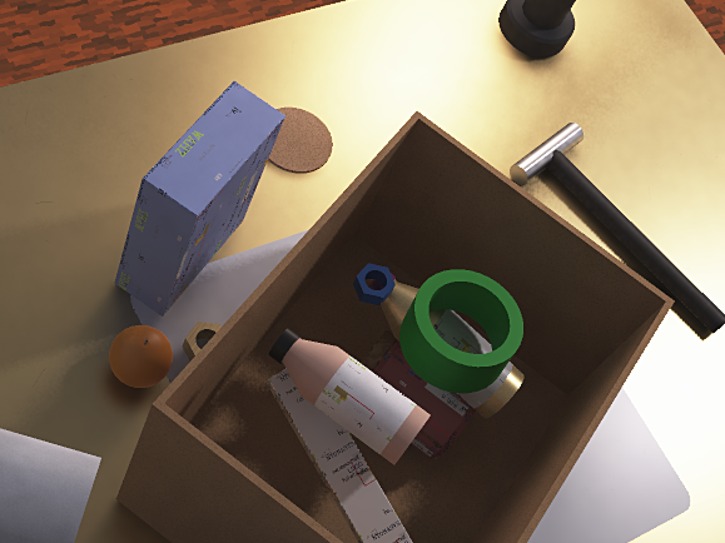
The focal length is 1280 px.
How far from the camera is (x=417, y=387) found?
1.23 metres

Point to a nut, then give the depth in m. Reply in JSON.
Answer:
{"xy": [377, 275], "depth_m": 1.187}

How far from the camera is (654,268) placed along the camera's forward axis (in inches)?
57.82

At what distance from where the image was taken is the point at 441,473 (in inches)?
50.23

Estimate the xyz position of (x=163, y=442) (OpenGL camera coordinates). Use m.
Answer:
(-0.159, -0.137, -1.025)

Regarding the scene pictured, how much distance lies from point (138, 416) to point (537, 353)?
1.380ft

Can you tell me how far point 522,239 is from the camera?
1238mm

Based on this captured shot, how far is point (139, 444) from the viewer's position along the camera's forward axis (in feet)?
3.46

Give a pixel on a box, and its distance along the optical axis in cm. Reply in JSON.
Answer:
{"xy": [197, 197], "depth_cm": 112.3}

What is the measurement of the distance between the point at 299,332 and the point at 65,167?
29.8 centimetres

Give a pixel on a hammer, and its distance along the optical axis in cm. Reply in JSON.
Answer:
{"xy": [614, 220], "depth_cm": 147.8}

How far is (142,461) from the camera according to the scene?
3.530 ft

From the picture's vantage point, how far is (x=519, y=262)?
4.146 ft

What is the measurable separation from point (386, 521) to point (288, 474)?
0.15m

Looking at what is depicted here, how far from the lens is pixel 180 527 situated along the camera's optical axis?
1.13m

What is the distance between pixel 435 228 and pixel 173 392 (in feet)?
1.31

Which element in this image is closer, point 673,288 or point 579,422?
point 579,422

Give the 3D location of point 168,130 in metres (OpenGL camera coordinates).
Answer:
(-0.210, 0.153, -1.387)
